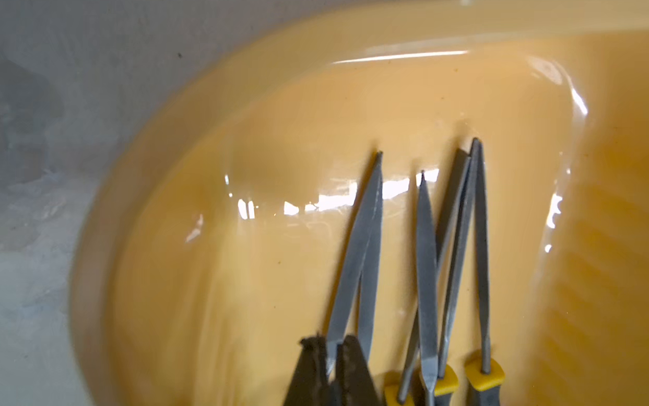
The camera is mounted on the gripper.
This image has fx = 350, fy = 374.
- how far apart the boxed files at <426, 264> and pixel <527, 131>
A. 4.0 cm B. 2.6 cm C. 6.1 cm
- C.
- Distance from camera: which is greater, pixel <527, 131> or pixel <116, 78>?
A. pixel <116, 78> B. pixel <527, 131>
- B.
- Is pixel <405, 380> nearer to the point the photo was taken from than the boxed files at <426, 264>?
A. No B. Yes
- A.
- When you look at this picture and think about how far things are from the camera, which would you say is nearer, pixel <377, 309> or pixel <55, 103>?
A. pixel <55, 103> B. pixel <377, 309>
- A.
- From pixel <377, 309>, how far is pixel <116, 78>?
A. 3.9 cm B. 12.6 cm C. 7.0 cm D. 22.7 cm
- B.
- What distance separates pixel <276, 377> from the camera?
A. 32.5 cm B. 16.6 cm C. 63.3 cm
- B.
